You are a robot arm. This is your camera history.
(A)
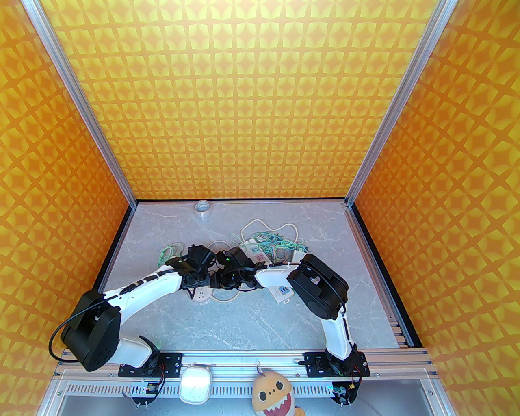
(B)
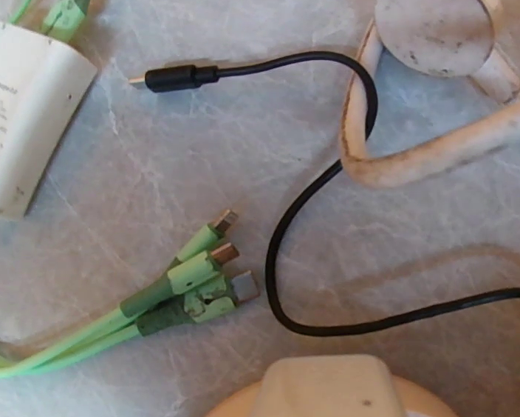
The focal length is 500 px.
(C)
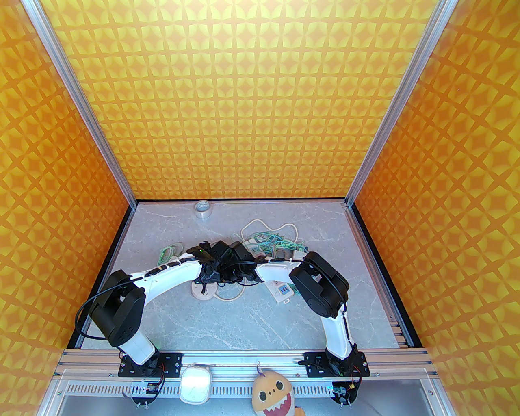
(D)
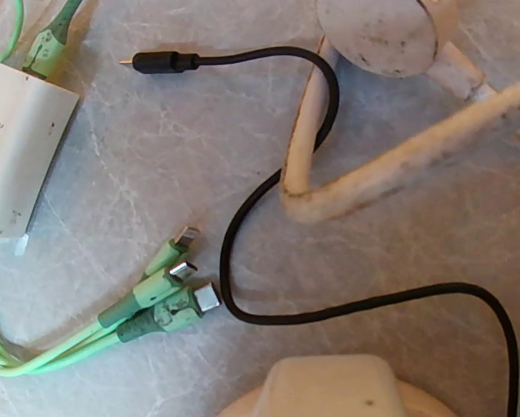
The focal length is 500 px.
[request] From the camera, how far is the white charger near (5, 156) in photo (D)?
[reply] approx. 15.2cm
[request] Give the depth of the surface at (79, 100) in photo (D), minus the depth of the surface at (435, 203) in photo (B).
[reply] 3.2cm
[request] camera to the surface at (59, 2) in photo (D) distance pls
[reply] approx. 18.2cm
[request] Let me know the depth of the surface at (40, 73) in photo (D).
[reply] approx. 16.2cm
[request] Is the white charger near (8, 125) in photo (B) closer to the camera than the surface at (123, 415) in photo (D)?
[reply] yes
